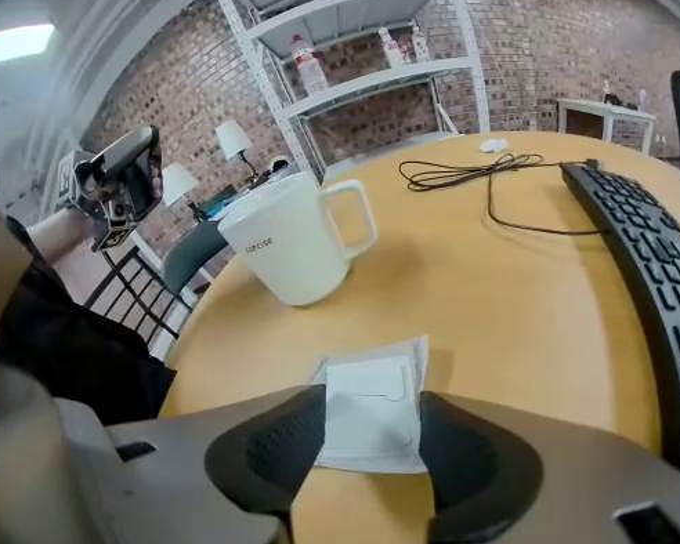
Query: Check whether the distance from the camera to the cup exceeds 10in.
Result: No.
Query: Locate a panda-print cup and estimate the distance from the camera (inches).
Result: There isn't a panda-print cup in this view.
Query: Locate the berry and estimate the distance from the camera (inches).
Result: The camera can't see the berry from here.
